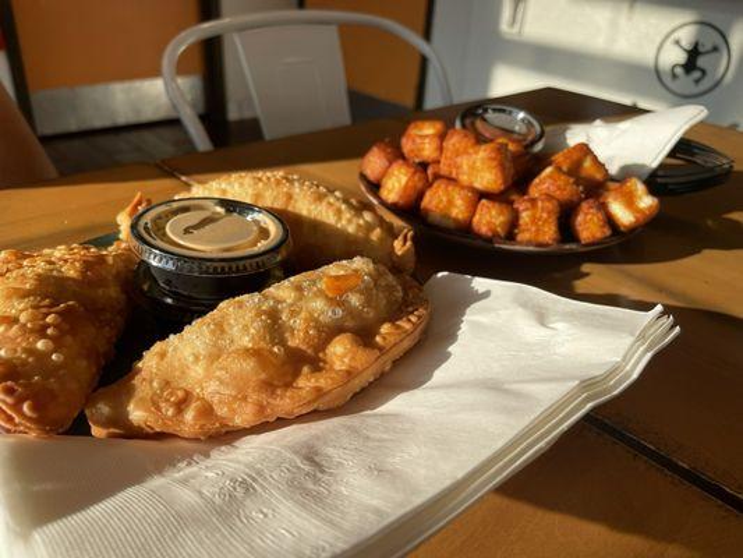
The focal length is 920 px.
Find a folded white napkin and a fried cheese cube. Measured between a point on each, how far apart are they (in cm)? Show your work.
Folded white napkin: pixel (629, 138), depth ≈ 63.3 cm
Fried cheese cube: pixel (630, 204), depth ≈ 55.1 cm
Difference in the image plane ≈ 5.6 cm
Depth difference = 63.3 − 55.1 = 8.2 cm
Distance = √(difference in the image plane² + depth difference²) = √(5.6² + 8.2²) = 9.9 cm
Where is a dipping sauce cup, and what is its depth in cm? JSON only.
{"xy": [205, 254], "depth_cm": 42.9}
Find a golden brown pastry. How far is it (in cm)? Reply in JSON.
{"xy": [269, 356], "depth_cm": 38.8}
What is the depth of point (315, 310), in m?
0.406
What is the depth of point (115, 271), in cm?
44.8
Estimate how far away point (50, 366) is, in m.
0.383
